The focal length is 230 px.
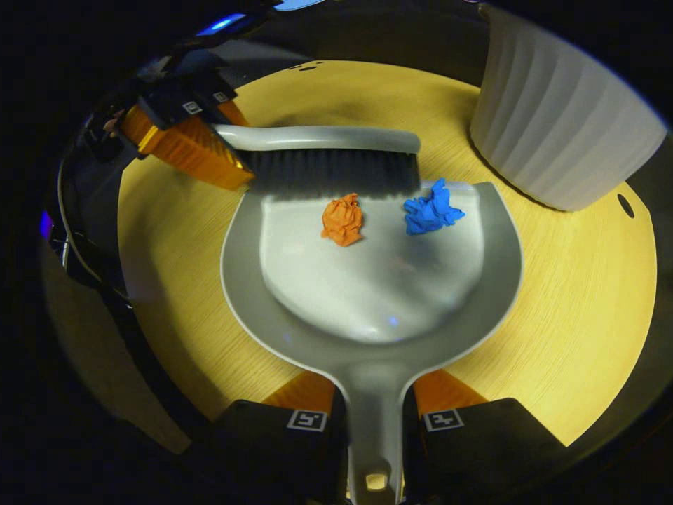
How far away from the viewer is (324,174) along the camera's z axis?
0.17 m

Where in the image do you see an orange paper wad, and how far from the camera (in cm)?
(343, 219), 18.1 cm

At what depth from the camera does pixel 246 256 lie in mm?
182

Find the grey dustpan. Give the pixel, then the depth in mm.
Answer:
(372,280), 176 mm

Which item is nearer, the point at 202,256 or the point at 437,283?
the point at 437,283

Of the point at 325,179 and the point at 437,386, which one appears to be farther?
the point at 325,179

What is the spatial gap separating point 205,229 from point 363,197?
0.19m

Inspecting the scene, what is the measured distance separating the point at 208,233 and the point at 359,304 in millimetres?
194

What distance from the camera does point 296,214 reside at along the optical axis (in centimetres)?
20.2

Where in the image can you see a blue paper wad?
(431, 210)

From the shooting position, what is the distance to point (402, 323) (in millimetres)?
157

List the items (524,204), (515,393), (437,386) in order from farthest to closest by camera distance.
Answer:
(524,204)
(515,393)
(437,386)

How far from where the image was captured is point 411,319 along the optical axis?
6.18 inches

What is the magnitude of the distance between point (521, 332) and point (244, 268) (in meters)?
0.26

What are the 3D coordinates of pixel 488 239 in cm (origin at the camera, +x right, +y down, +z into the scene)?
(13.0, -1.4, 16.1)

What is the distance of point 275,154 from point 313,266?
0.11 metres

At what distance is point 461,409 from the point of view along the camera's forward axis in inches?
2.36

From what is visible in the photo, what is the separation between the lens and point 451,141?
0.734 ft

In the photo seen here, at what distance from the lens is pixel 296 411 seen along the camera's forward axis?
7.2 centimetres

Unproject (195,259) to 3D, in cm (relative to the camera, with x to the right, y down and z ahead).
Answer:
(-16.8, 0.8, 22.6)
